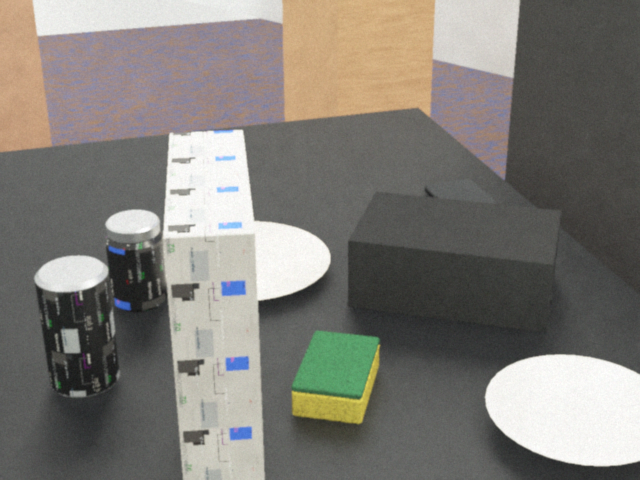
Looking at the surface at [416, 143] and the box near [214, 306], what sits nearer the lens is the box near [214, 306].
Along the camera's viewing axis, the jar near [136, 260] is 106.3 cm out.
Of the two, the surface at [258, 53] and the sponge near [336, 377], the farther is the surface at [258, 53].
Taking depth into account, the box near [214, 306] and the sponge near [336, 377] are 25.8 cm apart.
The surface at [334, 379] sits 92.3 cm from the camera.
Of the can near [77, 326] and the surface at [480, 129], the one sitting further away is the surface at [480, 129].
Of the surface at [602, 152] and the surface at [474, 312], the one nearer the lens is the surface at [474, 312].
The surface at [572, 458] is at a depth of 85.1 cm.
